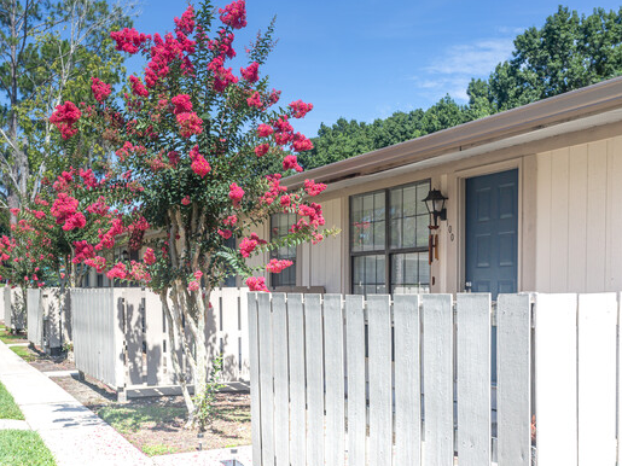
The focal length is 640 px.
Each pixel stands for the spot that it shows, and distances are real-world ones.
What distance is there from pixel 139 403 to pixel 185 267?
1.96m

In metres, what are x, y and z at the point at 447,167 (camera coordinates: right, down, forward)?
(1.44, -0.70, 6.86)

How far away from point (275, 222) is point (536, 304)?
829 centimetres

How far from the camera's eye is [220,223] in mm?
5427

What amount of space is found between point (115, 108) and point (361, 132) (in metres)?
33.0

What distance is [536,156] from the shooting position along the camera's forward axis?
588cm

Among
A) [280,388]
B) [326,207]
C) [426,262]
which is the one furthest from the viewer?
[326,207]

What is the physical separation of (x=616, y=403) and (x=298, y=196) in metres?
3.66

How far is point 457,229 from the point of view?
675 cm

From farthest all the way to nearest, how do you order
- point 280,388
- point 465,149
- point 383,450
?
1. point 465,149
2. point 280,388
3. point 383,450

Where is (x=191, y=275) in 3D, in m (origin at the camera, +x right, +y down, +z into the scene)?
(-0.98, 0.35, 5.25)

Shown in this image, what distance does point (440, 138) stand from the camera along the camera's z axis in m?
5.98

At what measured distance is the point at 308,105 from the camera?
17.8ft

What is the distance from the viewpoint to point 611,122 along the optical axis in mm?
5113

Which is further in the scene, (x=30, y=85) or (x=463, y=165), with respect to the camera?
(x=30, y=85)

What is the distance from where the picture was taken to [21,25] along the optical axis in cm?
2096

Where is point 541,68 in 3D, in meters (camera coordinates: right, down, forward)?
(9.48, -6.78, 26.77)

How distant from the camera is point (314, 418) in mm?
3281

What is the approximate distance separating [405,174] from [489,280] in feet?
5.46

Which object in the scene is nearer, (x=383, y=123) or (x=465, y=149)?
(x=465, y=149)

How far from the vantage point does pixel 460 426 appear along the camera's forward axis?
93.2 inches

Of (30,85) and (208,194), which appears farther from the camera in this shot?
(30,85)

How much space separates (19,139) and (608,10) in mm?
22100
